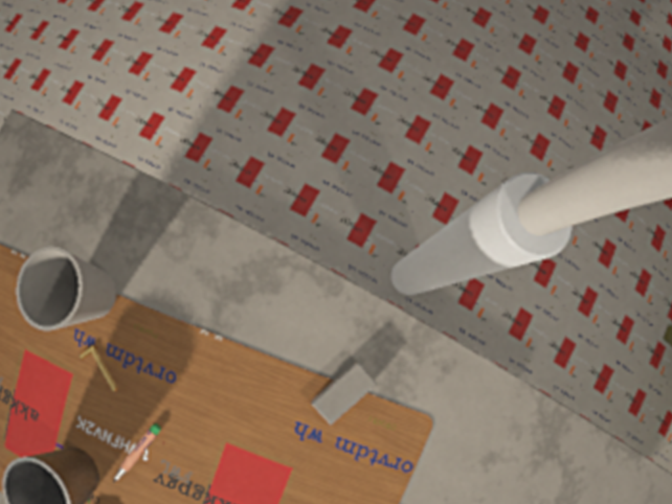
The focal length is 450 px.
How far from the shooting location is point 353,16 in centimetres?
119.5

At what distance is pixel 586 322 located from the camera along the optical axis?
3.567 ft

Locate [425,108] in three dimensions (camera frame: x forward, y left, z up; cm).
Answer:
(115.6, -23.6, 38.6)

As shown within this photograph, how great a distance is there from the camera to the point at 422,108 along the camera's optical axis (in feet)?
3.791

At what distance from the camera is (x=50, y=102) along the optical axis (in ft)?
3.709

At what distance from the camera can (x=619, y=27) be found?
4.105 feet

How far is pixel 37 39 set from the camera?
116.7 cm

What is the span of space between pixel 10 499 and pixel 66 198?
1.044ft

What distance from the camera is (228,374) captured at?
413 millimetres

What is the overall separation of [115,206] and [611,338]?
3.991ft

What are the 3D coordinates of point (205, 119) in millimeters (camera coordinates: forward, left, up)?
(1130, 334, 354)

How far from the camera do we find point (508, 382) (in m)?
0.424
